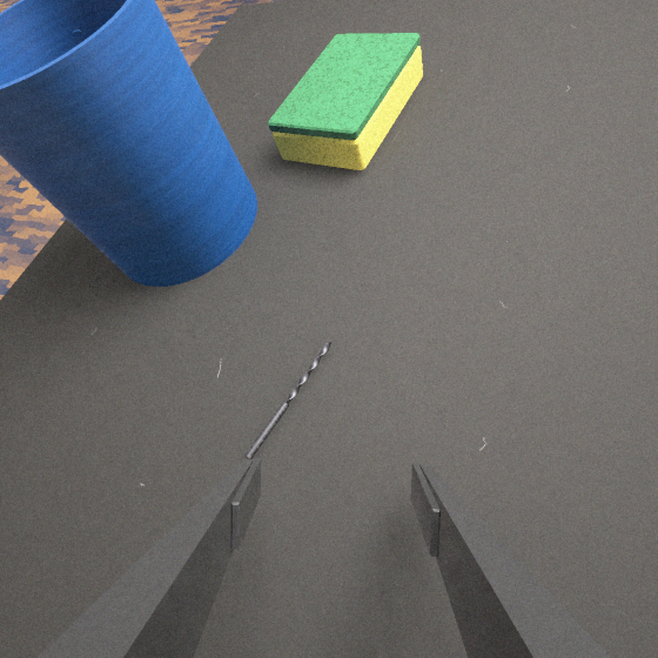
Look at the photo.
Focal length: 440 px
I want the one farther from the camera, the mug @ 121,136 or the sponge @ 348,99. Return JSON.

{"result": "sponge"}

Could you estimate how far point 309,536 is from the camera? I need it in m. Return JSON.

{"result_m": 0.157}

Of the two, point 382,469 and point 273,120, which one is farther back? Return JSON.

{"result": "point 273,120"}

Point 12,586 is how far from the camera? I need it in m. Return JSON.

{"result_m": 0.177}

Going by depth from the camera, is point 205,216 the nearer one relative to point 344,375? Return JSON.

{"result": false}

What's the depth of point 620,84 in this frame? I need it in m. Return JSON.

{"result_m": 0.231}

